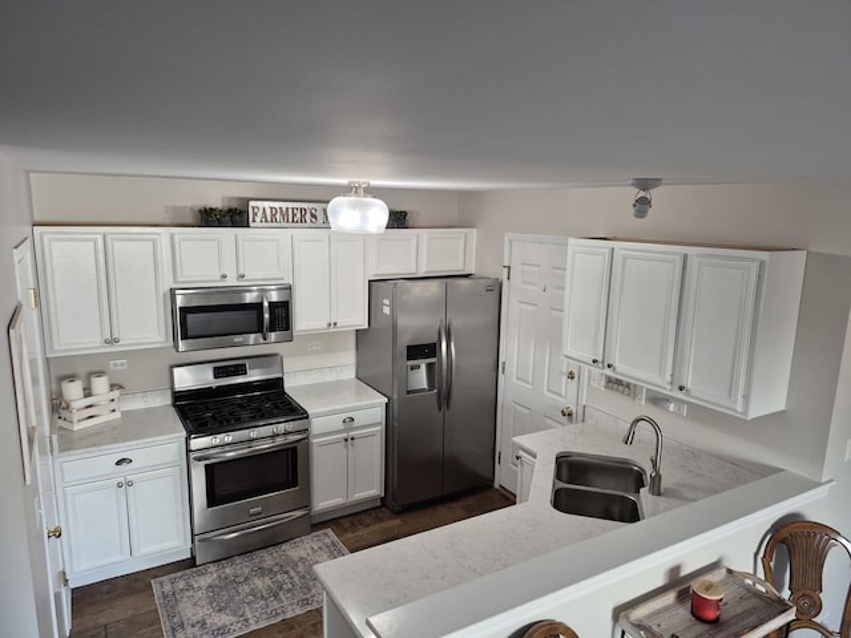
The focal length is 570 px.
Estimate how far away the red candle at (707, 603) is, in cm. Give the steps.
Opposite edges: (707, 578), (707, 623)
True span ≈ 16.7 cm
Apparent span = 623 - 578 = 45 px
Depth = focal length × true span / apparent span = 570 × 16.7 / 45 = 211.5 cm
